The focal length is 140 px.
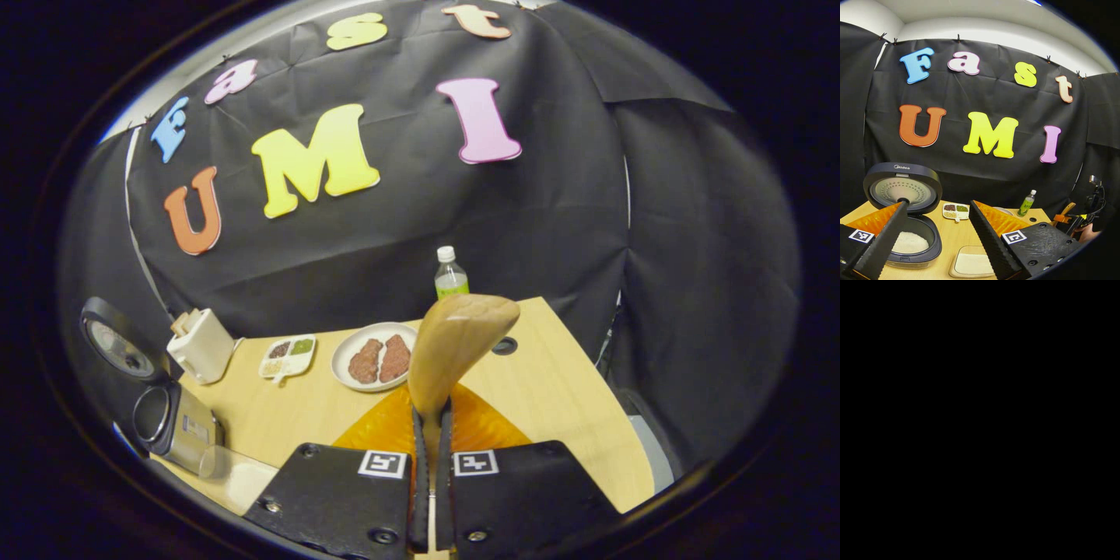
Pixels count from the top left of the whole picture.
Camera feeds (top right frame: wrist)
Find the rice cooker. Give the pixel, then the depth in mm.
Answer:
[917, 246], 276 mm

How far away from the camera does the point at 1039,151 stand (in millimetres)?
862

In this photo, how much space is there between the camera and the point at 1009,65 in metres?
0.830

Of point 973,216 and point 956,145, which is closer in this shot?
point 973,216

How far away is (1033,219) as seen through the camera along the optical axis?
619mm

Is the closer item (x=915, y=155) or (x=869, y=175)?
(x=869, y=175)

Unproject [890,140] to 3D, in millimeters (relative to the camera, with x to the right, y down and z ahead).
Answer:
(-585, -3, 744)

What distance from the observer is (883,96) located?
0.709 metres

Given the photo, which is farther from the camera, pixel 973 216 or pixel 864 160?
pixel 864 160

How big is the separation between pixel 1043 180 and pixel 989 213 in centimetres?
88.5

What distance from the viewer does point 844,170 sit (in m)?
0.506

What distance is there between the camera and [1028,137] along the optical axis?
875mm

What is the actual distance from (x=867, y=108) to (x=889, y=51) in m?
0.591

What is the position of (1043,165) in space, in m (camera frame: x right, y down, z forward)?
(0.452, 0.189, 0.857)

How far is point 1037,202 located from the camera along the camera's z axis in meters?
0.822

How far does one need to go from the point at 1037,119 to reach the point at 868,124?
1175 millimetres

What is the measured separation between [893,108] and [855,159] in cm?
48.2

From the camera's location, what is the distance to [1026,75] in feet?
2.767
